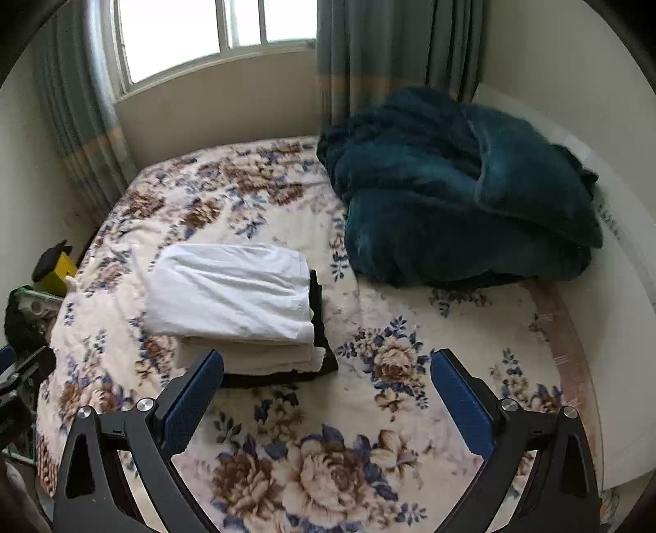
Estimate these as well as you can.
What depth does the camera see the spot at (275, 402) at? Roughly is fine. 42 centimeters
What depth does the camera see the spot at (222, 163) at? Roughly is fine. 95 centimeters
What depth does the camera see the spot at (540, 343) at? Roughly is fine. 47 centimeters
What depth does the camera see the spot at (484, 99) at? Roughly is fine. 88 centimeters
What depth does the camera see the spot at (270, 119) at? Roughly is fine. 119 centimeters
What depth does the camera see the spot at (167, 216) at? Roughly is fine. 75 centimeters
